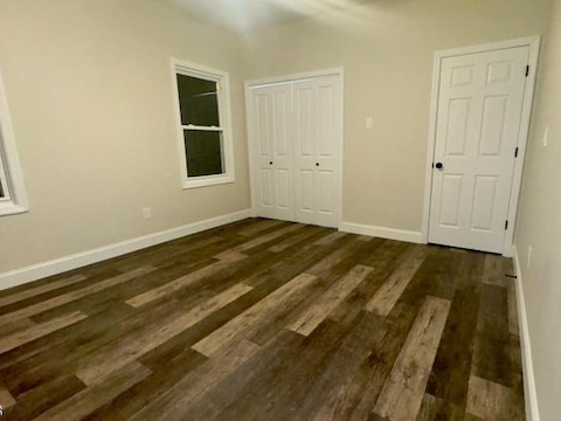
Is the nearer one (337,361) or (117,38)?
(337,361)

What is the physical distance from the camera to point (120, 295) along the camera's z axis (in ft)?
8.32

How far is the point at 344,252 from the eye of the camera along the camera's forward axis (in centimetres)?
320

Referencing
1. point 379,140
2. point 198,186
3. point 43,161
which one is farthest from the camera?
point 198,186

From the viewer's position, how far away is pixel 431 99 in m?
3.02

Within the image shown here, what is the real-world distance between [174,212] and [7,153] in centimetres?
158

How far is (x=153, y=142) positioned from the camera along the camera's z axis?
362cm

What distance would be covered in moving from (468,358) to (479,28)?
114 inches

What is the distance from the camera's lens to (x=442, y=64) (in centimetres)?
291

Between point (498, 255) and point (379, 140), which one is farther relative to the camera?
point (379, 140)

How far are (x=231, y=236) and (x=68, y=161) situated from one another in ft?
5.88

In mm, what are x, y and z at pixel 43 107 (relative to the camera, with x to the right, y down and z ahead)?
(-1996, -886, 2838)

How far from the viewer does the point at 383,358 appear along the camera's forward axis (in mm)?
1603

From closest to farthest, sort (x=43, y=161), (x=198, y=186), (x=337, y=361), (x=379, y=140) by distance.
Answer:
(x=337, y=361) → (x=43, y=161) → (x=379, y=140) → (x=198, y=186)

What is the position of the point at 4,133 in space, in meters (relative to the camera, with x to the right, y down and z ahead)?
(-2.15, -0.61, 2.65)

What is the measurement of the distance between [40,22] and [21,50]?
0.97 ft

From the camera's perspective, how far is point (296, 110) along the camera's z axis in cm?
414

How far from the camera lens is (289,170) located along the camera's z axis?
4.42 m

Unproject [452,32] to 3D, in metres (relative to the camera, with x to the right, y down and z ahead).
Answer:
(1.71, -1.76, 2.81)

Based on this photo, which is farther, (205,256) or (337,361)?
(205,256)

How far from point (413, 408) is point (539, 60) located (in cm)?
303

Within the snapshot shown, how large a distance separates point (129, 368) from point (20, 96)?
241 centimetres

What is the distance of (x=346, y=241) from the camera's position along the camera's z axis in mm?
3549
